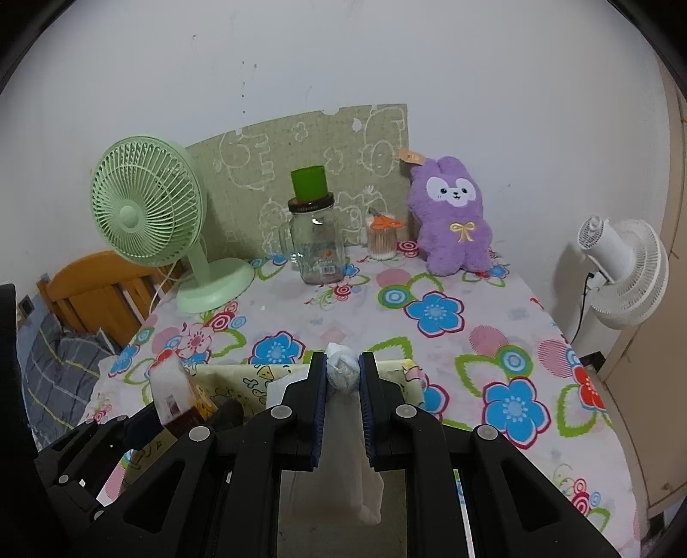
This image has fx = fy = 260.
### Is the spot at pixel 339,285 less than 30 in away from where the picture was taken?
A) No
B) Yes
B

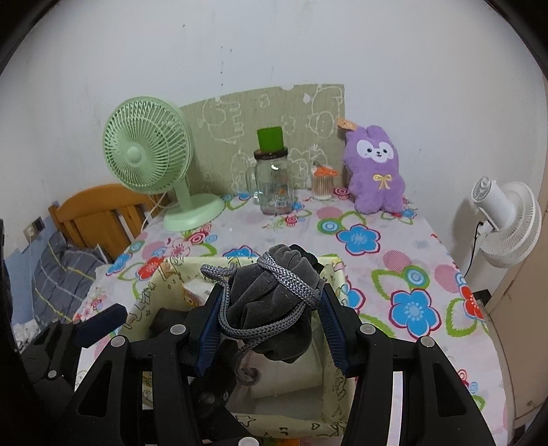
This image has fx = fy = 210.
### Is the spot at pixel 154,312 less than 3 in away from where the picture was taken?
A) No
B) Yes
A

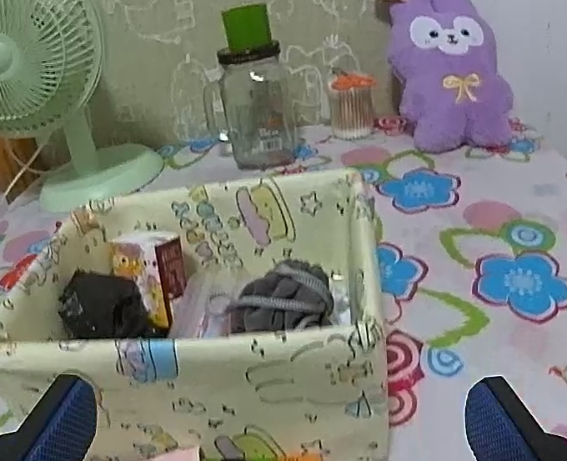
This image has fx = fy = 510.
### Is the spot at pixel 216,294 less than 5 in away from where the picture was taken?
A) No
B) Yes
A

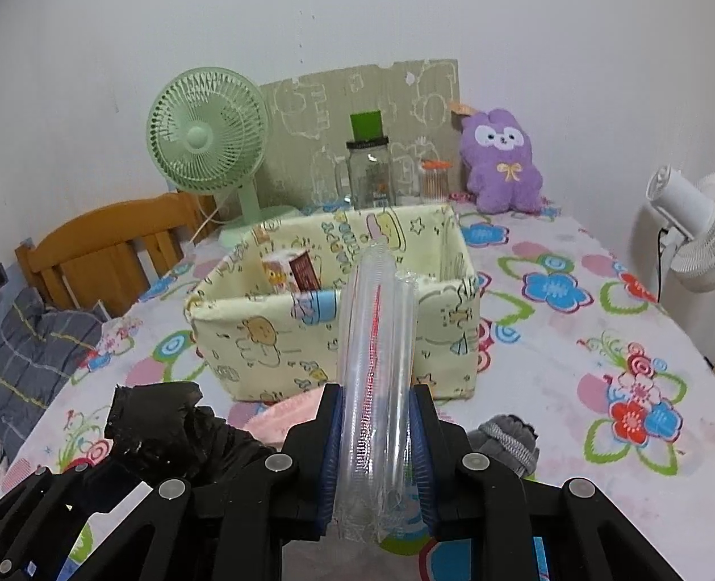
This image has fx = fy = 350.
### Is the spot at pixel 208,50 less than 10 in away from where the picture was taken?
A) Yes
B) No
B

